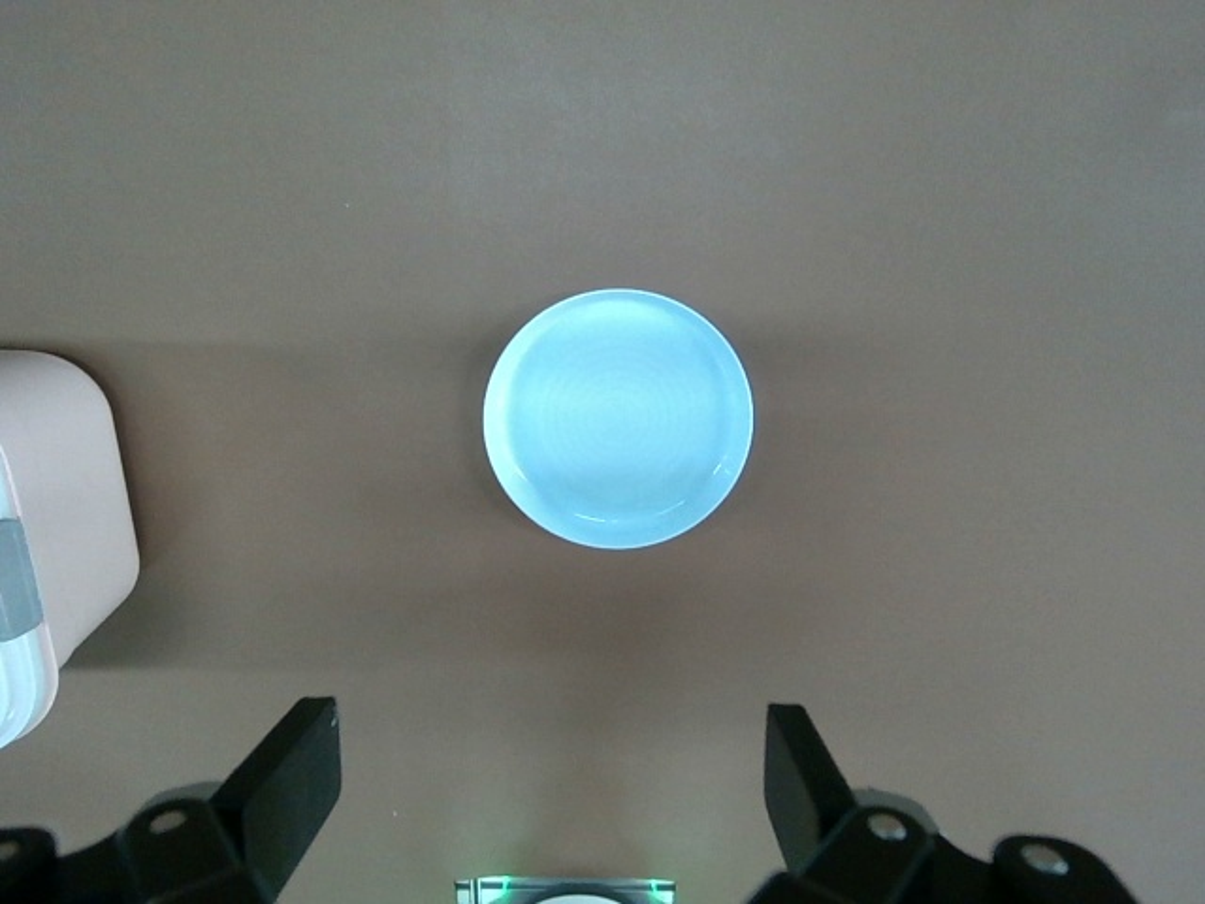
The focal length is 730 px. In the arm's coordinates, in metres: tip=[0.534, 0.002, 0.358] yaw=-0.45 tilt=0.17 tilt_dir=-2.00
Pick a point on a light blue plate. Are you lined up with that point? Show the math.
Light blue plate: pixel (616, 396)
Where the gripper would land: (583, 394)
Offset right in the picture ≈ 0.023 m
Offset up in the picture ≈ -0.001 m
Picture right, in the arm's axes = (cos(yaw), sin(yaw)) = (cos(-0.45), sin(-0.45)) = (0.900, -0.435)
Picture up, in the arm's axes = (-sin(yaw), cos(yaw)) = (0.435, 0.900)
Move = offset right * picture right + offset up * picture up = 0.023 * (0.900, -0.435) + (-0.001) * (0.435, 0.900) = (0.020, -0.011) m
Target = tip + move = (0.534, 0.002) + (0.020, -0.011) = (0.554, -0.009) m
Length of the move = sqrt(0.020^2 + (-0.011)^2) = 0.023 m
Lined up (within 0.02 m)? 0.023 >= 0.02, so no
